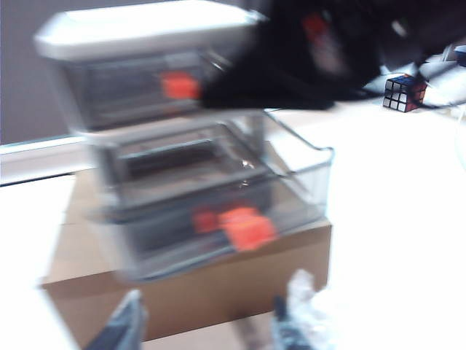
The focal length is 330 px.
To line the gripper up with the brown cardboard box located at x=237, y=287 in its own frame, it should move 0.6 centimeters to the right and 14.7 centimeters down.
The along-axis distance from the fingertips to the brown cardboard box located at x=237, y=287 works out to 14.2 centimeters.
